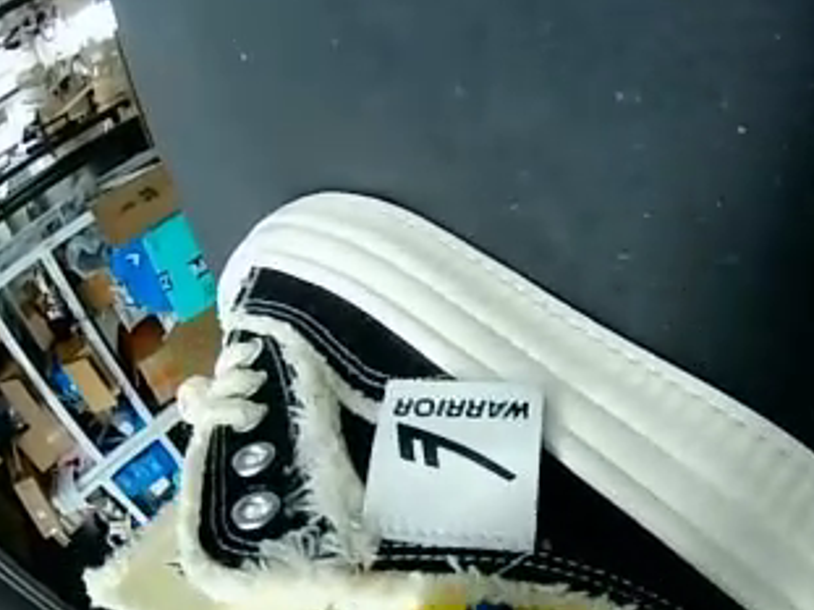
**Question:** Would the right arm have the shorter reach to the shoe, if arms stood at the photo's left and right edges?
**Answer:** Yes.

**Question:** After swapping the shoe with the white tag at 459,443, is the white tag at 459,443 on the left or right side of the shoe, as seen by the camera?
**Answer:** Right.

